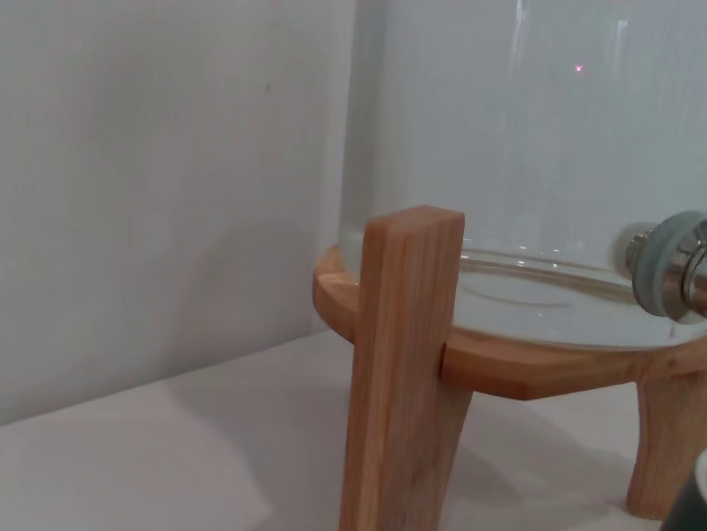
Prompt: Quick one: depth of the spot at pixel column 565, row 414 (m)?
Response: 0.385 meters.

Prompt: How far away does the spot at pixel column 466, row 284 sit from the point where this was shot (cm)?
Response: 24.8 centimeters.

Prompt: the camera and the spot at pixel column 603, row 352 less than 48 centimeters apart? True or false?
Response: True.

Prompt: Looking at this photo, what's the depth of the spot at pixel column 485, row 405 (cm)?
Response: 38.5 centimeters.

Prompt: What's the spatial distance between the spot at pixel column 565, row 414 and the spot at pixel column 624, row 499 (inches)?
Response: 3.0 inches.

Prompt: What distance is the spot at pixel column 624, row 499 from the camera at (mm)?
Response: 312 millimeters.

